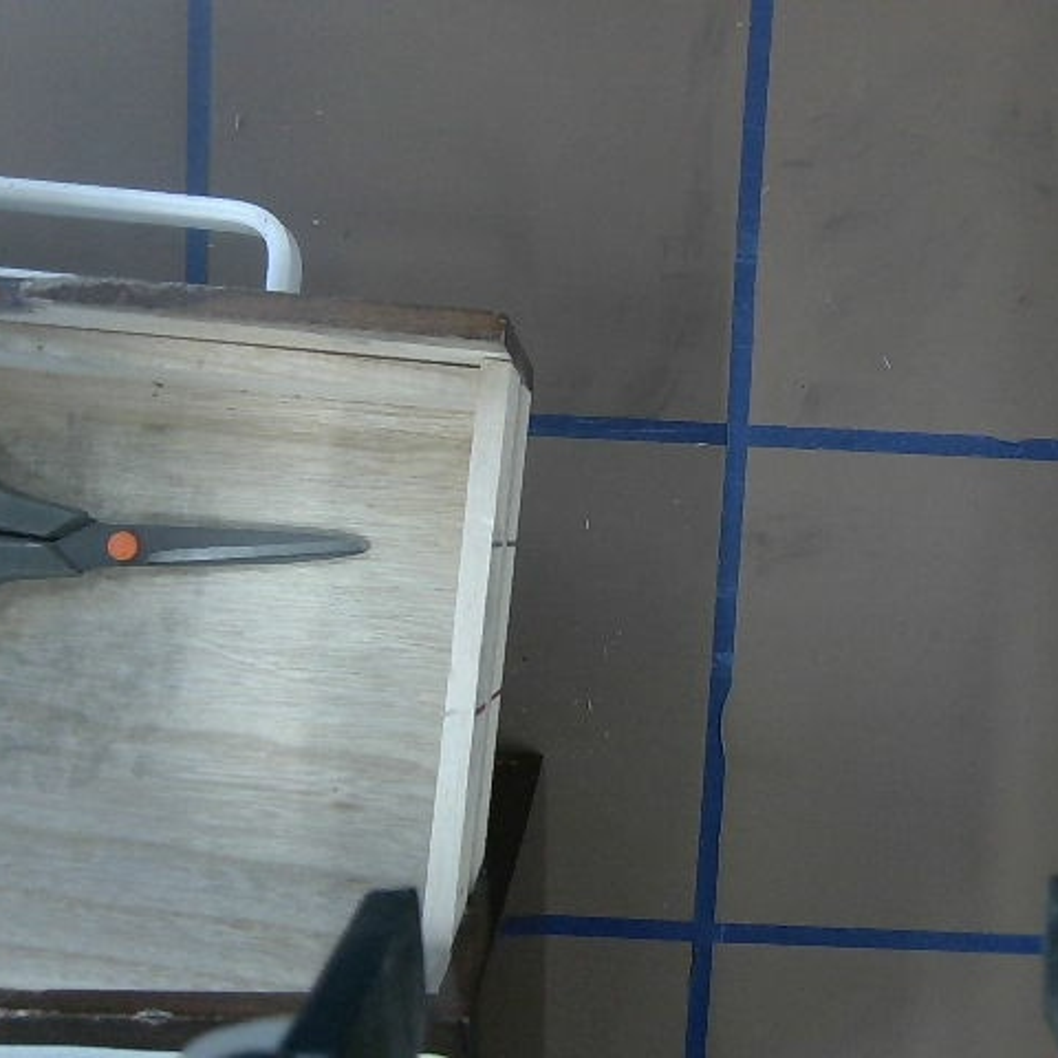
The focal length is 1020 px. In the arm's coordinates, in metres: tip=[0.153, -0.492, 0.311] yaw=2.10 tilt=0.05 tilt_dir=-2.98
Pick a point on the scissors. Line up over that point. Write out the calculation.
Scissors: at (1, 534)
Spot straight below the gripper: (670, 618)
Offset right in the image ≈ -0.231 m
Offset up in the image ≈ 0.051 m
Image right, in the arm's axes = (cos(yaw), sin(yaw)) = (cos(2.10), sin(2.10)) = (-0.505, 0.863)
Image up, in the arm's axes = (-sin(yaw), cos(yaw)) = (-0.863, -0.505)
Move = offset right × image right + offset up × image up = -0.231 × (-0.505, 0.863) + 0.051 × (-0.863, -0.505) = (0.073, -0.225) m
Target = tip + move = (0.153, -0.492) + (0.073, -0.225) = (0.226, -0.717) m
Length of the move = √(0.073² + (-0.225)²) = 0.237 m
Already lined up (within 0.02 m)? 0.237 ≥ 0.02, so no
